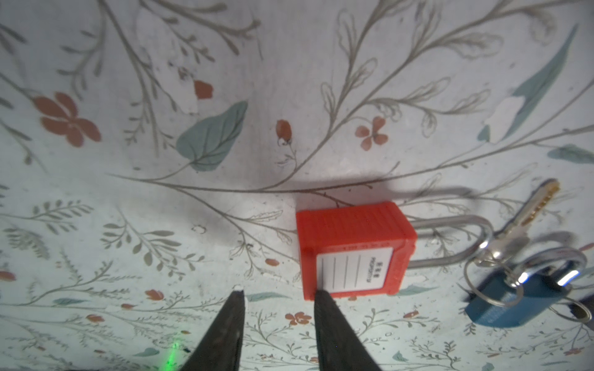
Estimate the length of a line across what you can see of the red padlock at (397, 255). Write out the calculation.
Actual size ≈ 3.5 cm
Endpoints: (392, 202), (400, 285)
Size in the image = √((400 - 392)² + (285 - 202)²) = 83 px
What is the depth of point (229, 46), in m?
0.062
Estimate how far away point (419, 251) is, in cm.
11.4
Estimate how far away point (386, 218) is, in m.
0.086
